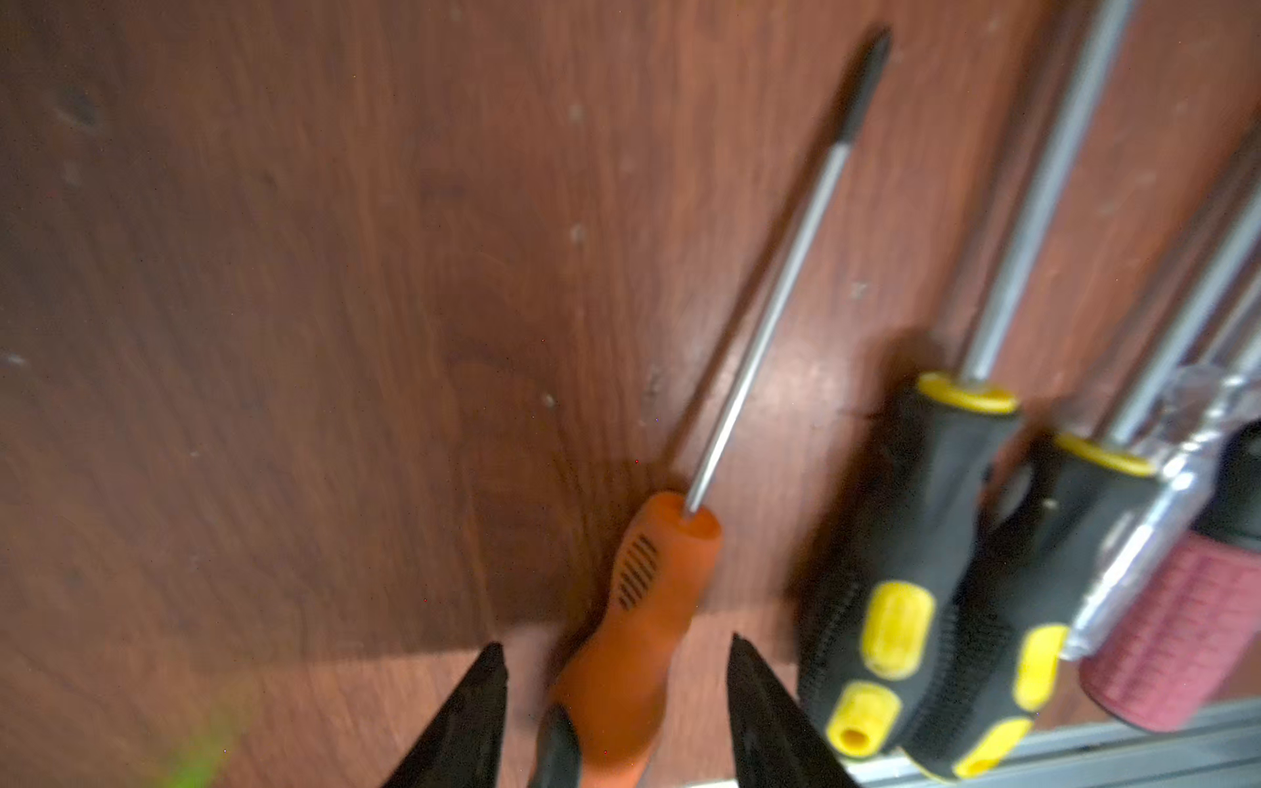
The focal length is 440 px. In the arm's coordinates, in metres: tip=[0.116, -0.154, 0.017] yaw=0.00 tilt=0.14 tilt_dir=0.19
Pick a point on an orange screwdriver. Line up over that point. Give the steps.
Orange screwdriver: at (647, 600)
Spot straight below the gripper: (623, 649)
Error right in the picture ≈ 0.004 m
Error up in the picture ≈ 0.016 m
Picture right, in the arm's axes = (cos(yaw), sin(yaw)) = (cos(0.00), sin(0.00)) = (1.000, 0.000)
Picture up, in the arm's axes = (-sin(yaw), cos(yaw)) = (0.000, 1.000)
Move = error right × picture right + error up × picture up = 0.004 × (1.000, 0.000) + 0.016 × (0.000, 1.000) = (0.004, 0.016) m
Target = tip + move = (0.116, -0.154) + (0.004, 0.016) = (0.120, -0.138) m
Length of the move = √(0.004² + 0.016²) = 0.016 m
Lined up already (within 0.02 m)? 0.016 < 0.02, so yes
